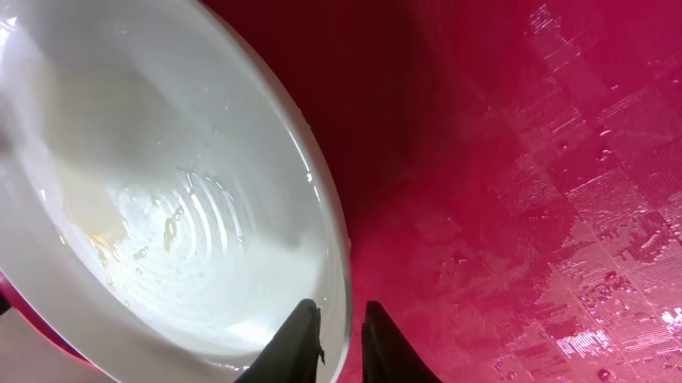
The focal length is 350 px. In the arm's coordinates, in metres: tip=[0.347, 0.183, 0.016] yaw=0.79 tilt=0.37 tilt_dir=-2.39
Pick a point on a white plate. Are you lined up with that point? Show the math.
White plate: at (174, 232)
Spot straight below the gripper: (354, 285)
Gap right in the picture ≈ -0.078 m
Gap up in the picture ≈ -0.002 m
Picture right, in the arm's axes = (cos(yaw), sin(yaw)) = (cos(0.79), sin(0.79)) = (0.704, 0.710)
Picture up, in the arm's axes = (-sin(yaw), cos(yaw)) = (-0.710, 0.704)
Move = gap right × picture right + gap up × picture up = -0.078 × (0.704, 0.710) + (-0.002) × (-0.710, 0.704) = (-0.053, -0.057) m
Goal = tip + move = (0.347, 0.183) + (-0.053, -0.057) = (0.294, 0.126) m
Length of the move = √((-0.053)² + (-0.057)²) = 0.078 m
Lined up (within 0.02 m)? 0.078 ≥ 0.02, so no
